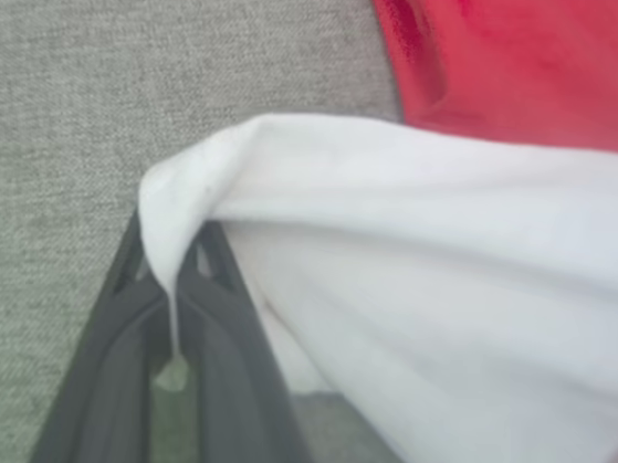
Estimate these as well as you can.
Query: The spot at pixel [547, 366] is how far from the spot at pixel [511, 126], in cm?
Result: 5.4
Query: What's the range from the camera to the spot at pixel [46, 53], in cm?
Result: 11.6
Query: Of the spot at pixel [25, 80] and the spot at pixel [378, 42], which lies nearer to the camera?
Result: spot at pixel [25, 80]
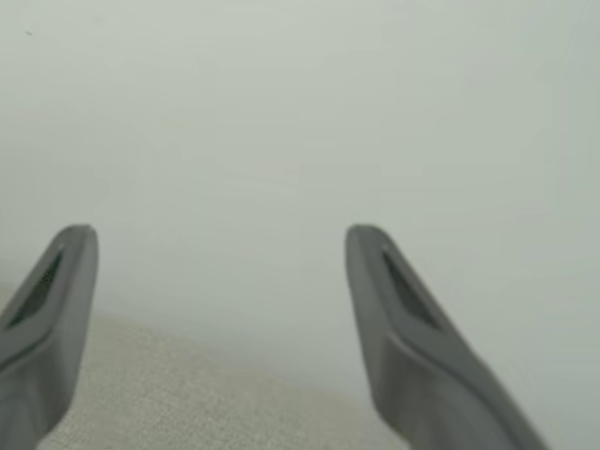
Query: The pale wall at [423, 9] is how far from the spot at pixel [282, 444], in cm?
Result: 33.3
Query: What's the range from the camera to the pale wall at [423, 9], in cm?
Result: 48.4
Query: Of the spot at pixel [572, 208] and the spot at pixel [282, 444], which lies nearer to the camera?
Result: spot at pixel [282, 444]
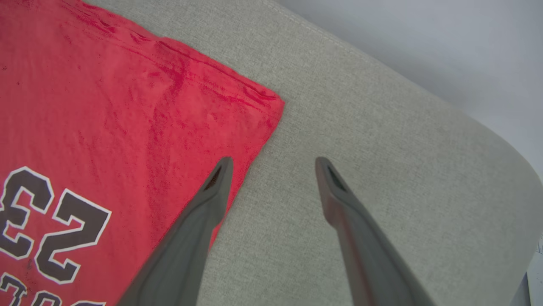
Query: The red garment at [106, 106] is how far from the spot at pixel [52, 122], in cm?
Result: 4.8
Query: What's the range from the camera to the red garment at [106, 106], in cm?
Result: 17.1
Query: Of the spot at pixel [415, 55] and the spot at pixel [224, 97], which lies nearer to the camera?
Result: spot at pixel [224, 97]
